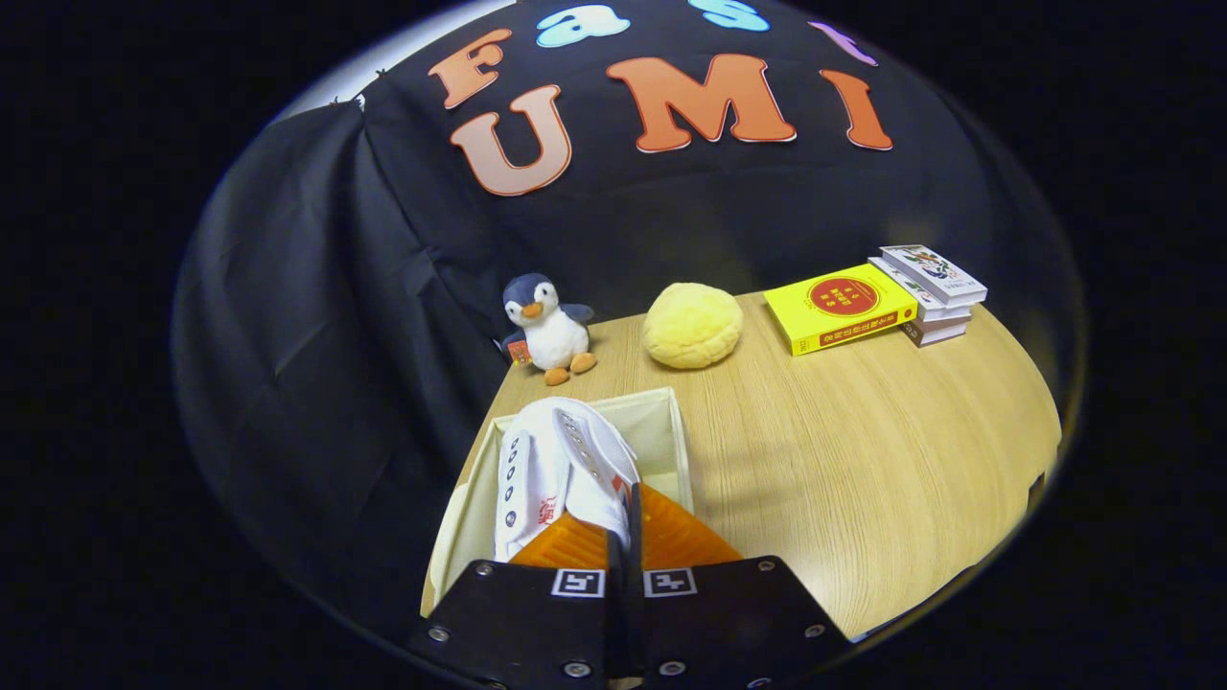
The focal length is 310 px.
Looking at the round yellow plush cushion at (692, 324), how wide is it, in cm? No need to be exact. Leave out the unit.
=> 16
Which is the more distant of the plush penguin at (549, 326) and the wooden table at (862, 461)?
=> plush penguin
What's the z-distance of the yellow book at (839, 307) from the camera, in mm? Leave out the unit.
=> 457
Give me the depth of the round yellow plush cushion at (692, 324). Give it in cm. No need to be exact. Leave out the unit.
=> 47
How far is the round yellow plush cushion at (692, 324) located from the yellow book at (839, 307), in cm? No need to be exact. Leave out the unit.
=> 28
